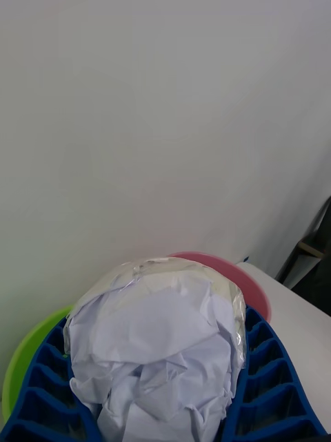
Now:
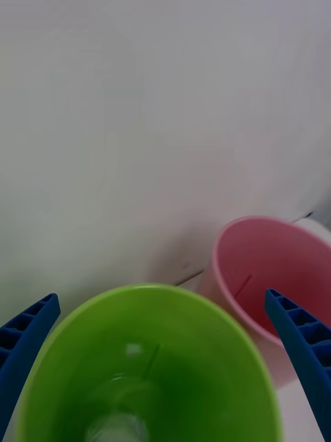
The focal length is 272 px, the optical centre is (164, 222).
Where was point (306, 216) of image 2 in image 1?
[244, 260]
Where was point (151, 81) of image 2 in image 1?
[101, 157]
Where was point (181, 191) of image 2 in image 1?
[127, 234]
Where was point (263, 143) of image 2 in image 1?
[189, 198]
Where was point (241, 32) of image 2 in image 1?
[159, 128]
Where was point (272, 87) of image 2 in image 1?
[188, 160]
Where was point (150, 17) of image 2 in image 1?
[99, 123]
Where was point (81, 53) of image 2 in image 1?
[56, 143]
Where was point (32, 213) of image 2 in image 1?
[12, 247]
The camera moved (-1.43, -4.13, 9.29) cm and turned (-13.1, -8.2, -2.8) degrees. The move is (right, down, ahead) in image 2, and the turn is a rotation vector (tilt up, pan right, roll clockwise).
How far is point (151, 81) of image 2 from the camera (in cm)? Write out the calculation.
In image 1: (101, 157)
Lens distortion: small
With the camera's turn undone = (101, 157) rotated by (13.1, 8.2, 2.8) degrees = (142, 86)
Shift in x = 142 - 151 = -9 px, too small to triangulate
Estimated depth ≈ 20.3 cm
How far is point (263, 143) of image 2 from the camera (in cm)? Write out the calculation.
In image 1: (189, 198)
Lens distortion: small
With the camera's turn undone = (189, 198) rotated by (13.1, 8.2, 2.8) degrees = (234, 134)
Shift in x = 234 - 263 = -29 px
Pixels from centre = 234 - 164 = 70 px
Depth = (focal length × move right - pixels from centre × move ahead) / shift = (272 × (-1.43) - 70 × 9.29) / (-29) = (-388.96 - 650.3) / (-29) = -1039.26 / (-29) = 35.8 cm
